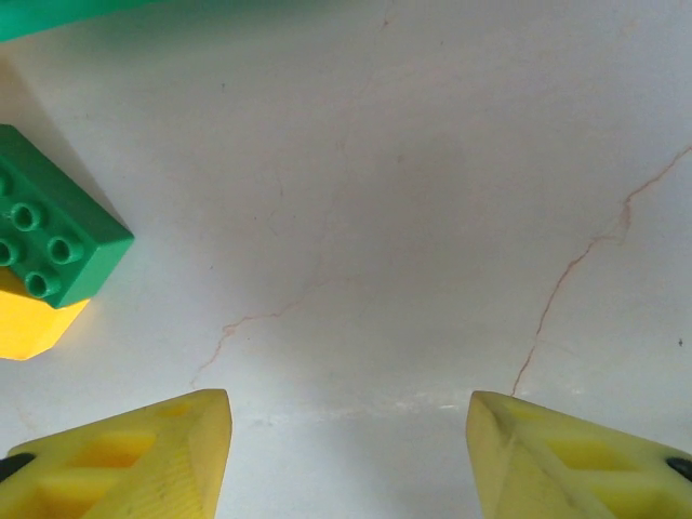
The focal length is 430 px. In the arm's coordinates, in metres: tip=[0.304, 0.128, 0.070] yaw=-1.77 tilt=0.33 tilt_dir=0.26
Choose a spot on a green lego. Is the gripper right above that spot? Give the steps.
Green lego: at (49, 234)
Going straight down, the gripper lands at: (373, 327)
Gap right in the image ~ -0.107 m
Gap up in the image ~ 0.034 m
Image right, in the arm's axes = (cos(yaw), sin(yaw)) = (cos(-1.77), sin(-1.77)) = (-0.198, -0.980)
Image up, in the arm's axes = (-sin(yaw), cos(yaw)) = (0.980, -0.198)
Move = gap right * image right + gap up * image up = -0.107 * (-0.198, -0.980) + 0.034 * (0.980, -0.198) = (0.055, 0.098) m
Goal = tip + move = (0.304, 0.128) + (0.055, 0.098) = (0.359, 0.226) m
Length of the move = sqrt(0.055**2 + 0.098**2) = 0.112 m
Lined up (within 0.02 m)? 0.112 >= 0.02, so no
